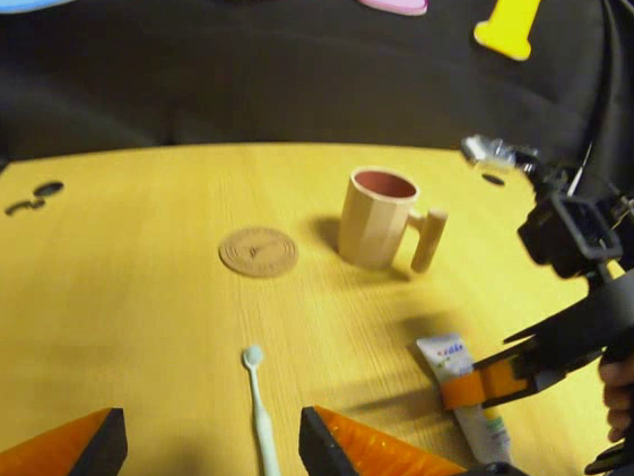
- lens-to-toothbrush at column 263, row 434 distance: 9 inches
- the spot at column 267, row 162 depth: 25 inches
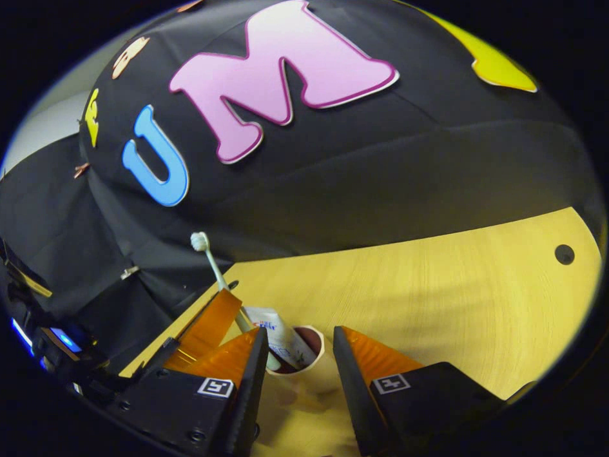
- lens-to-pale cup at column 316, row 370 distance: 6 inches
- the wooden table at column 430, row 288 depth: 10 inches
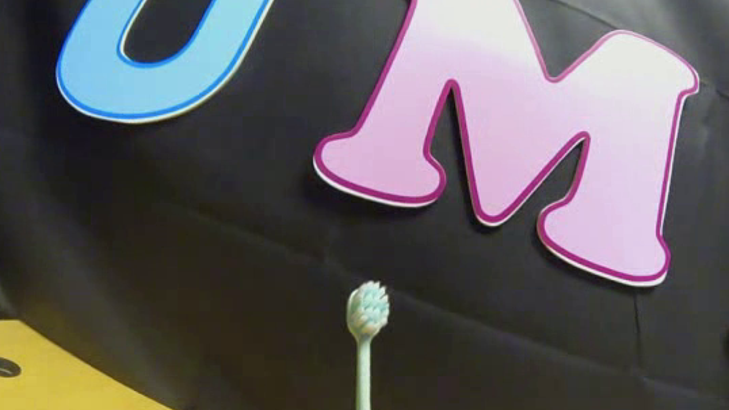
- lens-to-spot at column 39, row 194 distance: 18 inches
- the spot at column 27, row 263 depth: 18 inches
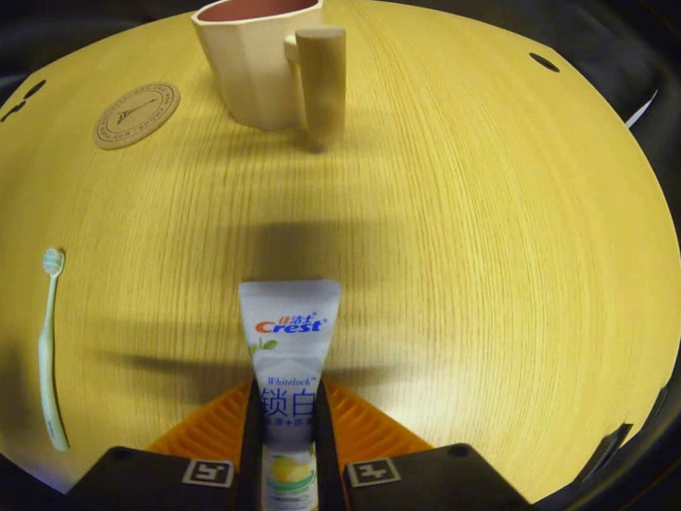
- lens-to-cup at column 260, row 59 distance: 5 inches
- the toothpaste at column 288, row 346 depth: 5 inches
